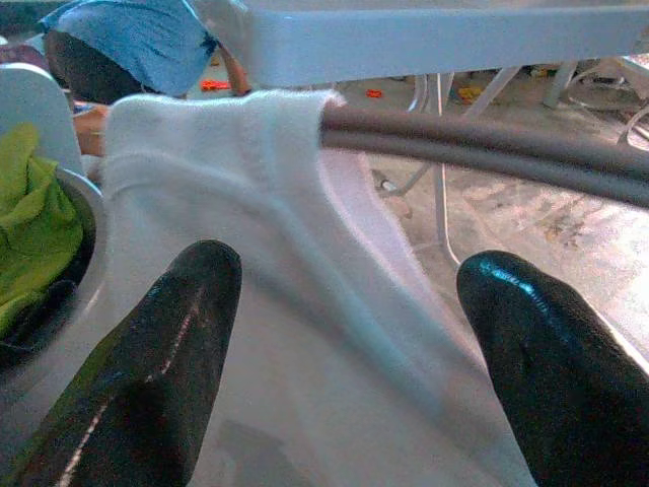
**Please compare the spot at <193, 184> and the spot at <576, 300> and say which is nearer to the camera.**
spot at <576, 300>

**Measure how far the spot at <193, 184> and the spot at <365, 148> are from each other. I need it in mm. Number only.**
52

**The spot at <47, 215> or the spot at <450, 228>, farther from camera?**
spot at <450, 228>

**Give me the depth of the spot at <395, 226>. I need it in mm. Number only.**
99

